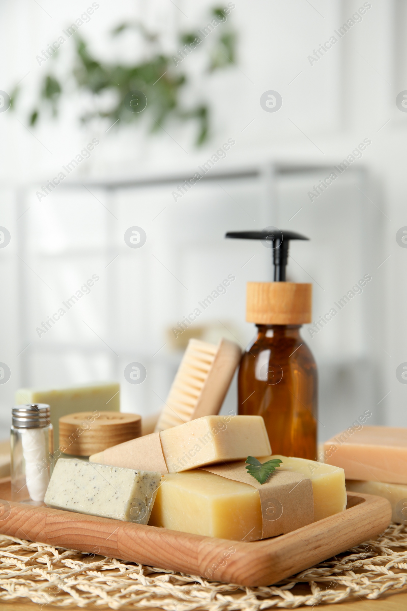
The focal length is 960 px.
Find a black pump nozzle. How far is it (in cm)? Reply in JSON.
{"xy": [274, 244], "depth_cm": 75.2}
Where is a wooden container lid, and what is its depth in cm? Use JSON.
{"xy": [96, 431], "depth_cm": 70.5}
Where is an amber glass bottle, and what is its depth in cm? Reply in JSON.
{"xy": [281, 389], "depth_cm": 74.4}
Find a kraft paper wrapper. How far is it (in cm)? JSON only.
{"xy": [275, 497], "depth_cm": 60.9}
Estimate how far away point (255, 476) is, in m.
0.623
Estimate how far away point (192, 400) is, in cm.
74.5
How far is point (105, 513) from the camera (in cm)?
63.1
